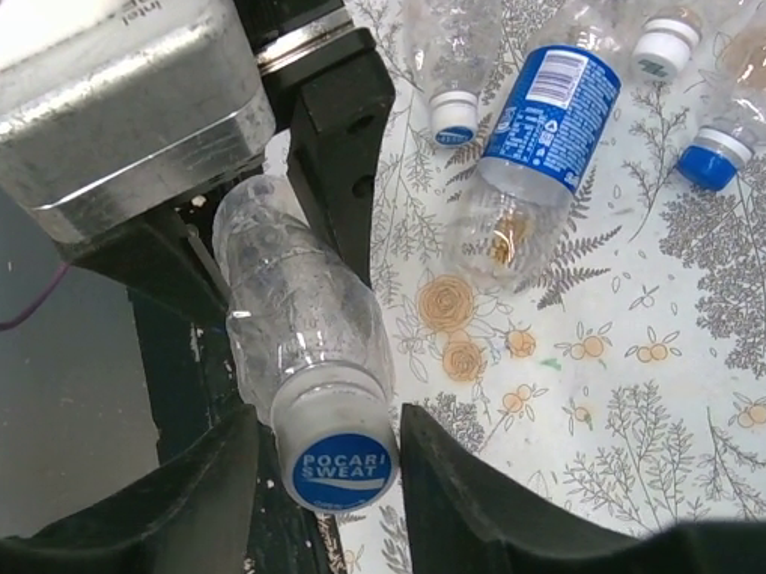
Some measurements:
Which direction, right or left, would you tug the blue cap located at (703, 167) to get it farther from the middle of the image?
right
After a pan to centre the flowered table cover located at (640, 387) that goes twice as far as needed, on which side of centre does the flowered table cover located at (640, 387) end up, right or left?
left
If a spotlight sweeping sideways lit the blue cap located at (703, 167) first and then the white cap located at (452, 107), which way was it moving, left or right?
left
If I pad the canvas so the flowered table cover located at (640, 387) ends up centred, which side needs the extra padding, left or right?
right
